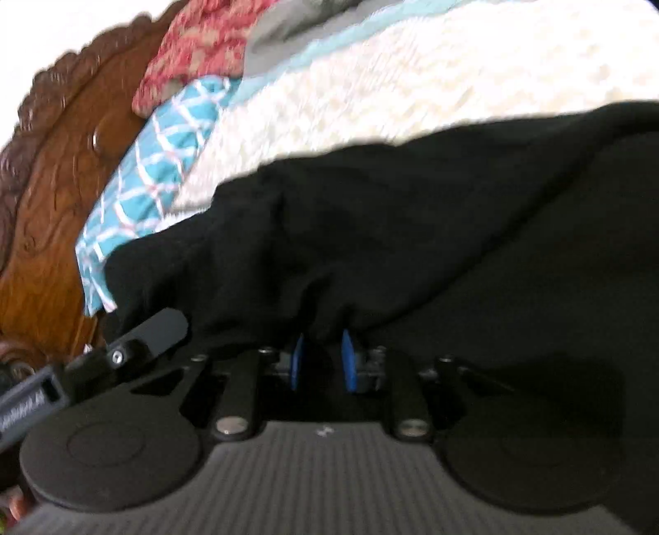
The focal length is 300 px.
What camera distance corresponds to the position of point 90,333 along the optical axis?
753 millimetres

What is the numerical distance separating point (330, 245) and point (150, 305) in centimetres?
10.0

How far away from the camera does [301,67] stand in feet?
1.447

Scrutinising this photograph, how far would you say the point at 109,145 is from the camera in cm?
72.5

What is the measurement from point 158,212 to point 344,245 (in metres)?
0.550

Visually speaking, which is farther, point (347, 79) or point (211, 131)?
point (211, 131)

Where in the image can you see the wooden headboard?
(53, 172)

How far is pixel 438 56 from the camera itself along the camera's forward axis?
229 mm

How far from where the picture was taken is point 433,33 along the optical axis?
0.251 meters

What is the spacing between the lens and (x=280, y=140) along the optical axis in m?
0.328

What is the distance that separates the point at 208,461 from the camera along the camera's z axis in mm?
45

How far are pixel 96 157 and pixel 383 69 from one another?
0.866m

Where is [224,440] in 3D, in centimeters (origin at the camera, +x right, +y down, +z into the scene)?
(-1.9, 3.5, 5.2)

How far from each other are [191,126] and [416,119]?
23.11 inches

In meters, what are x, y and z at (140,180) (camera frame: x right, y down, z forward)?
(-0.388, -0.177, 0.559)

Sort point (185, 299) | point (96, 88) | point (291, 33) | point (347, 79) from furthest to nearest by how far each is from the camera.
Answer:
1. point (96, 88)
2. point (291, 33)
3. point (347, 79)
4. point (185, 299)

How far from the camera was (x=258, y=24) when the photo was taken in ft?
1.891

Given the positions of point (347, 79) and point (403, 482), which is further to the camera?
point (347, 79)

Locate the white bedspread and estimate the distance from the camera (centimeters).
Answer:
(370,103), 25.4 centimeters
